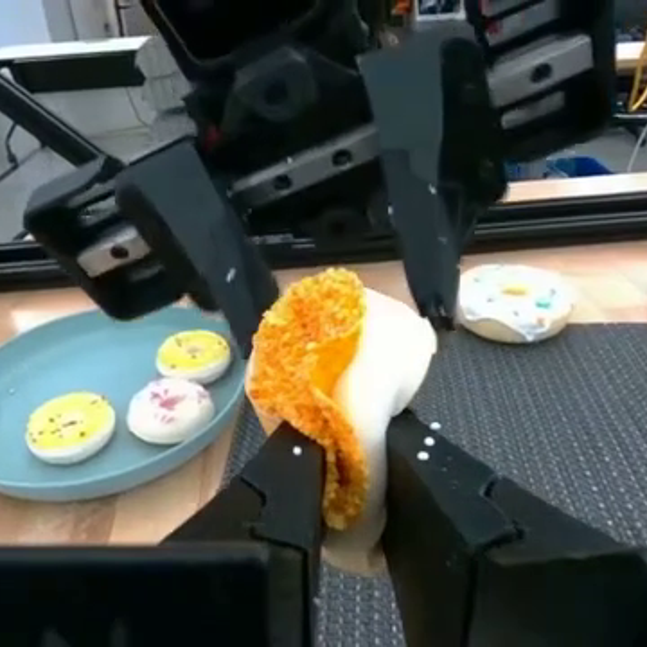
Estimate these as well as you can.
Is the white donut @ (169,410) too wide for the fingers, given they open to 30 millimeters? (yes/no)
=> yes
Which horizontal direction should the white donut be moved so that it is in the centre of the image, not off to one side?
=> right
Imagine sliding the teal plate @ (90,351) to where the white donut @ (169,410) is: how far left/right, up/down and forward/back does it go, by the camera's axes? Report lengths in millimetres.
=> right by 74, down by 30, back by 85
